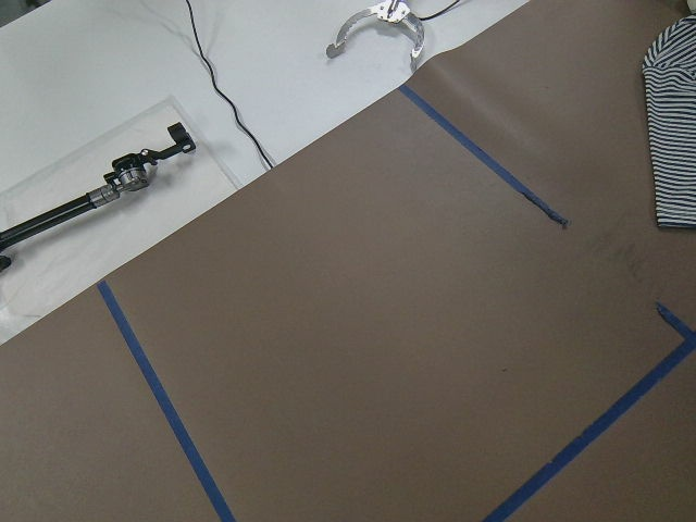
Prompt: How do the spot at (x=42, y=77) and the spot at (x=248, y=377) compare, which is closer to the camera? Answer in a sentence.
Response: Of the spot at (x=42, y=77) and the spot at (x=248, y=377), the camera is closer to the spot at (x=248, y=377).

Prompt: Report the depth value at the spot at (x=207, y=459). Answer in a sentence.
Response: The estimated depth of the spot at (x=207, y=459) from the camera is 17.3 inches.

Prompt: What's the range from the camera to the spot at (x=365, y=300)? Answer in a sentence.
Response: From where the picture was taken, the spot at (x=365, y=300) is about 19.2 inches away.

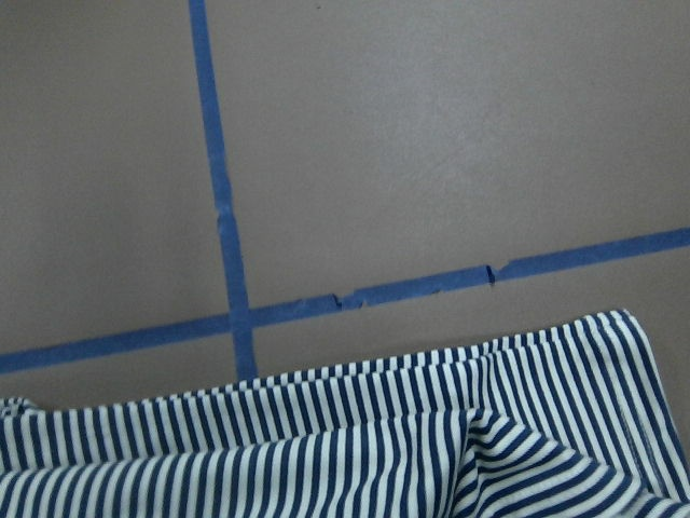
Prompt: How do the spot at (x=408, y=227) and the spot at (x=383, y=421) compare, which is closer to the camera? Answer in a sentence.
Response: Of the spot at (x=408, y=227) and the spot at (x=383, y=421), the camera is closer to the spot at (x=383, y=421).

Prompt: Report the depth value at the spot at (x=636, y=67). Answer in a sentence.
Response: The estimated depth of the spot at (x=636, y=67) from the camera is 11.3 inches.

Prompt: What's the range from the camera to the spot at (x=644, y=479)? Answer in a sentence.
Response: From where the picture was taken, the spot at (x=644, y=479) is about 8.4 inches away.

